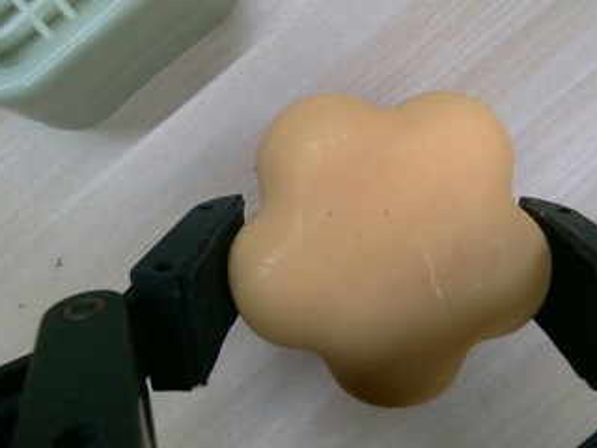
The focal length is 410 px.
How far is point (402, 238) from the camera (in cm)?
6.9
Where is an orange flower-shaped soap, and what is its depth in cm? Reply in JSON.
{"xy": [388, 262], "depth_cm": 6.8}
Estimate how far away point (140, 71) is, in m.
0.125
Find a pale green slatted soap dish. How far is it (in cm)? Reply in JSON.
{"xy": [58, 56], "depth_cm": 10.2}
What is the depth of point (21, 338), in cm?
13.7
